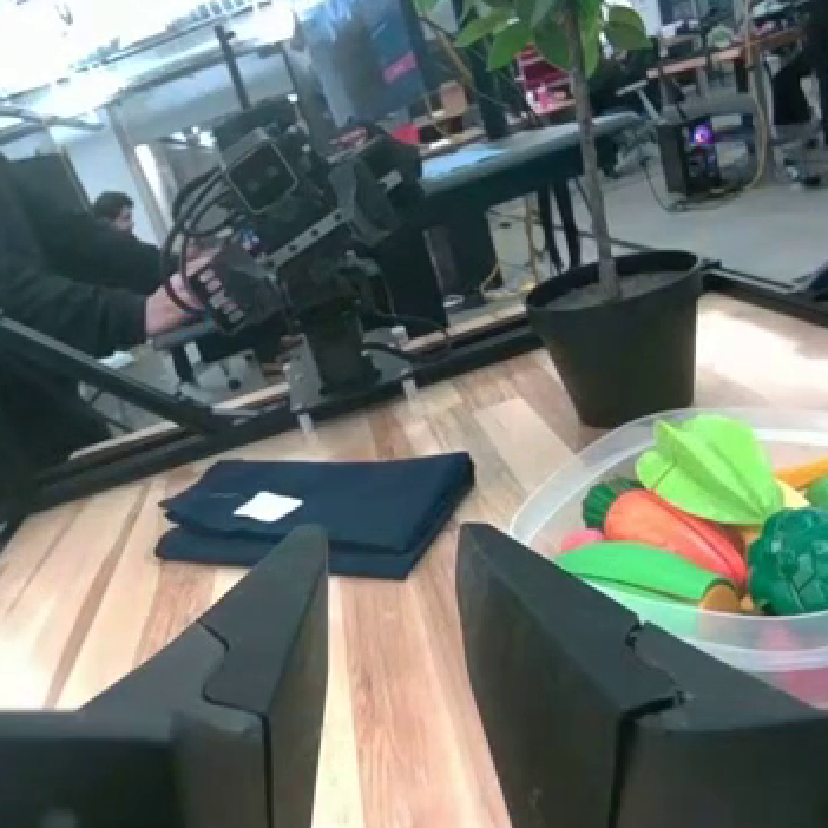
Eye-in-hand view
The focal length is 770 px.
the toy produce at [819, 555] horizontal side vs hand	right
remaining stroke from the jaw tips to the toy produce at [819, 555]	5.6 inches
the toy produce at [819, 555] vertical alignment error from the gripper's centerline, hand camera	3.3 inches down
